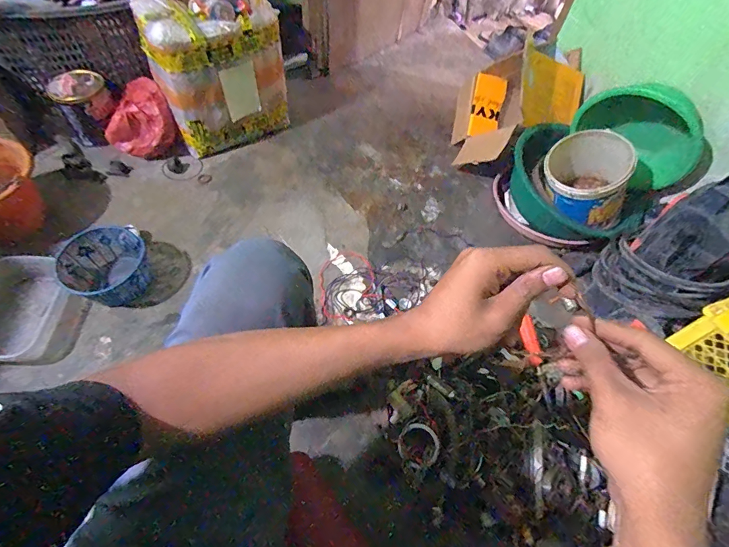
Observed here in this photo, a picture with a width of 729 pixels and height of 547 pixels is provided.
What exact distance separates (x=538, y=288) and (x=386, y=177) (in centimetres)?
94.0

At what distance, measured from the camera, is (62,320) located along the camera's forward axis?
86.5 centimetres

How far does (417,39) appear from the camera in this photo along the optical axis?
5.148 feet

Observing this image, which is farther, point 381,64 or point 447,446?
point 381,64

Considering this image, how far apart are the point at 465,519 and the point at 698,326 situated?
527 mm

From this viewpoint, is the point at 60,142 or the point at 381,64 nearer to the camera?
the point at 60,142

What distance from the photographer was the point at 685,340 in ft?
2.36

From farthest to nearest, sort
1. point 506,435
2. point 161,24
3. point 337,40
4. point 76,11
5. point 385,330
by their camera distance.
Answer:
1. point 337,40
2. point 76,11
3. point 161,24
4. point 506,435
5. point 385,330

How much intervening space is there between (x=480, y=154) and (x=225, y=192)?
713 mm

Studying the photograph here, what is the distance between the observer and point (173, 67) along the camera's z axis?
0.95 metres

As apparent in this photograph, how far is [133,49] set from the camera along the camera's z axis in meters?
1.09

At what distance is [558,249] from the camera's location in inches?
41.47

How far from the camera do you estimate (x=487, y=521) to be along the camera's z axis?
26.64 inches

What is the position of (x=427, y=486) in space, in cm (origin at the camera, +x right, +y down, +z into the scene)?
(11.6, 39.6, 71.9)

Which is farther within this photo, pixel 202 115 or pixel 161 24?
pixel 202 115

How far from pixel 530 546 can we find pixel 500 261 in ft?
1.95

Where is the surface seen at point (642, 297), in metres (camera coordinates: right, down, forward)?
(0.574, 0.052, 0.827)

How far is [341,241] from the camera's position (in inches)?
40.97

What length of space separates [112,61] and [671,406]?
1.40 metres

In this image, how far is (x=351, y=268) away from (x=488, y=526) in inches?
23.88

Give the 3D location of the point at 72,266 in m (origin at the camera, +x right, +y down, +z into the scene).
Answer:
(-0.680, -0.014, 0.900)

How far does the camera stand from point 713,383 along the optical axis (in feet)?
0.82

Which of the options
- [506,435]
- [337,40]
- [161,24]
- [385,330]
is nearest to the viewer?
[385,330]
